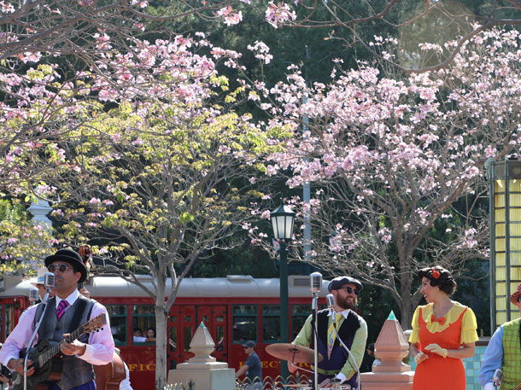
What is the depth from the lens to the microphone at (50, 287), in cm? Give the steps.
Opposite edges: (48, 271), (48, 298)
Real span across the view ≈ 18.7 cm
Span in pixels = 298 − 271 = 27 px
Focal length ≈ 900 px
Depth = focal length × real span / span in pixels = 900 × 18.7 / 27 = 623.3 cm
